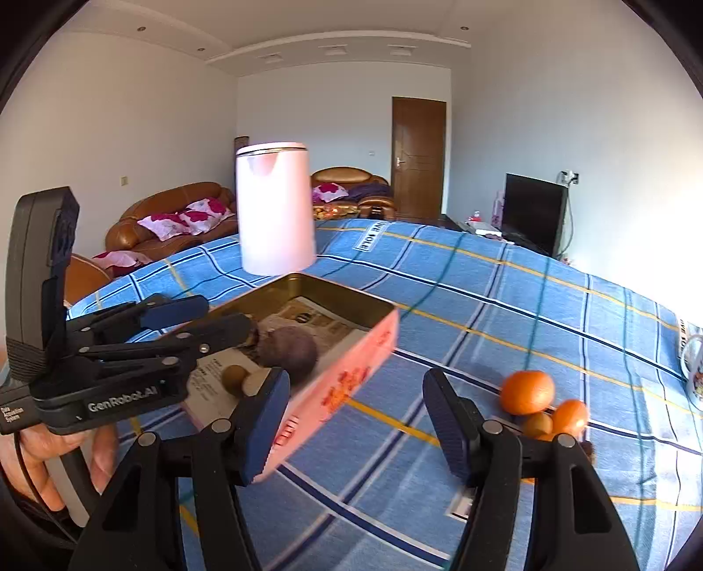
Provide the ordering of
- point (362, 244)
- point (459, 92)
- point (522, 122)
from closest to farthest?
point (362, 244) < point (522, 122) < point (459, 92)

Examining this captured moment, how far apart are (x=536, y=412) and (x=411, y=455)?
104 millimetres

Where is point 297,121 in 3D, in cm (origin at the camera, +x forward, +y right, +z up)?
(356.5, -91.8, 290.3)

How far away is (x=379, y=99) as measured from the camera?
11.029ft

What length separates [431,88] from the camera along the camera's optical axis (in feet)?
10.439

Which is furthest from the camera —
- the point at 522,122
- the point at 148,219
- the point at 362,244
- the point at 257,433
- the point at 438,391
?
the point at 148,219

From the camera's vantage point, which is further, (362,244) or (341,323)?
(362,244)

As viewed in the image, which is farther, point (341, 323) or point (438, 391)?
point (341, 323)

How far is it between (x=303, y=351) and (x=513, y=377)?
0.563ft

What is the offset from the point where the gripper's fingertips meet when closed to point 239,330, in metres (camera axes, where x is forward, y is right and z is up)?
(0.019, -0.069, 0.020)

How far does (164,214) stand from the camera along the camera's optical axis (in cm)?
196.4

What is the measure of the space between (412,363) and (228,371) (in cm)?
16.7

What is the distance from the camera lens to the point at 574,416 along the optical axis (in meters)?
0.145

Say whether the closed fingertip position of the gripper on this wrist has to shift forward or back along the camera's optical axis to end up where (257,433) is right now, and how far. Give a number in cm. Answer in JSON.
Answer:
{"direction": "back", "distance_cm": 5.7}

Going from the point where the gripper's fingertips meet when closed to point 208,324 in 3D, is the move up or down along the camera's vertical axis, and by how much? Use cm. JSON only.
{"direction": "up", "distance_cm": 2.5}

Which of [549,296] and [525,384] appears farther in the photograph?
[549,296]

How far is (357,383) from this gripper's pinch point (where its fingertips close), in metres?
0.096

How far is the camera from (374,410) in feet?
0.665

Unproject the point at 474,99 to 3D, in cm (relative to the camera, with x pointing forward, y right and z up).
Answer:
(240.0, 148.5, 253.3)

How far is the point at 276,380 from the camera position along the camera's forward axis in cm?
9.8

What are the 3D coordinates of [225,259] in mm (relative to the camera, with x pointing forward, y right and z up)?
(469, -247, 82)

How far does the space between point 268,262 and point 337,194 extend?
322.9 centimetres

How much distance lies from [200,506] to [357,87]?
15.460 ft

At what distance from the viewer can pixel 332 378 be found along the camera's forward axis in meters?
0.184

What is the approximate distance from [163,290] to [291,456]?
0.367 m

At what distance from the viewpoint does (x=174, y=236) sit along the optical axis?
185.7 centimetres

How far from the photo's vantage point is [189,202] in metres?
2.475
